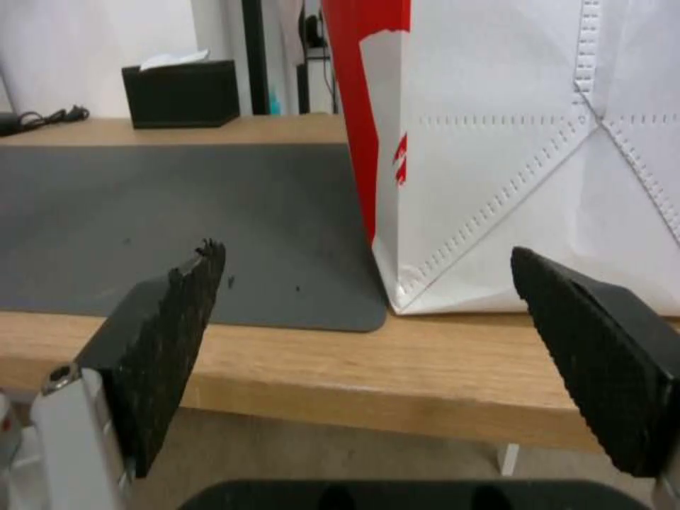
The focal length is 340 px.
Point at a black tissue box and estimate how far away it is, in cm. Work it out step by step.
Pixel: (188, 94)
Edges: (128, 99), (237, 92)
Apparent span = √((237 - 128)² + (99 - 92)²) = 109 px
Real span ≈ 22.7 cm
Distance from the camera = focal length · real span / apparent span = 340 · 22.7 / 109 = 70.8 cm
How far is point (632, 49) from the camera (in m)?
0.195
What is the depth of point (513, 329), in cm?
25.6
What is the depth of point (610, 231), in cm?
22.6
